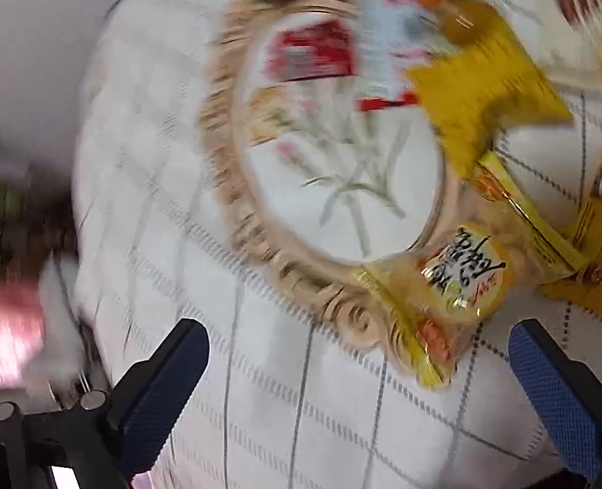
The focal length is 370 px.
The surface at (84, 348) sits 4.3 ft from the camera.
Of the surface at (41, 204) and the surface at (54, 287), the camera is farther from the surface at (41, 204).
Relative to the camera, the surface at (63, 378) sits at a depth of 4.2 ft.
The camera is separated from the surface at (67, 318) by 4.5 ft.
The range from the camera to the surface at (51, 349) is 4.4 ft.
